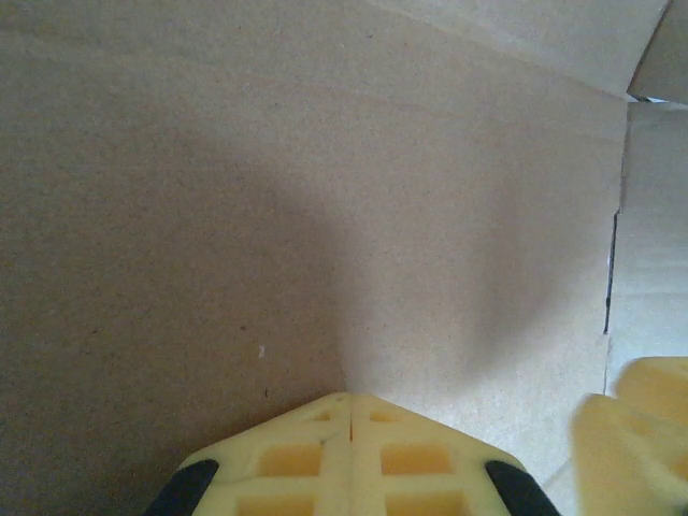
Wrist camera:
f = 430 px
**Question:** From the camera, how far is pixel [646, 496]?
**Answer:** 8.5 cm

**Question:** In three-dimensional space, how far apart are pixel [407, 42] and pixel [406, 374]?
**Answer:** 8.3 cm

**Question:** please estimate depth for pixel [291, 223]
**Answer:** 8.4 cm

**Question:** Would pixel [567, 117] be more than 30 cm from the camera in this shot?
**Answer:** no

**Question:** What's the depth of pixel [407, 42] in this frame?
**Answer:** 10.0 cm

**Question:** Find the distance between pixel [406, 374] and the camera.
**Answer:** 11.3 cm

